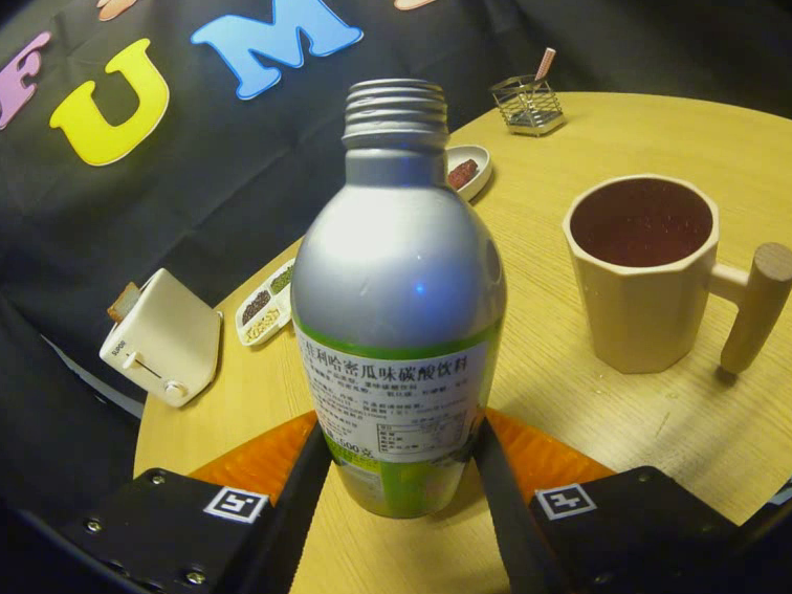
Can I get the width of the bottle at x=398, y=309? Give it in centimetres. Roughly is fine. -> 6 cm
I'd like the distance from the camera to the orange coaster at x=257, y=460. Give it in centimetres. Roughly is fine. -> 9 cm
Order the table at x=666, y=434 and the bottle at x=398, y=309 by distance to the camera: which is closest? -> the bottle
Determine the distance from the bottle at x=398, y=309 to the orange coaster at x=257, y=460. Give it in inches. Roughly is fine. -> 3 in
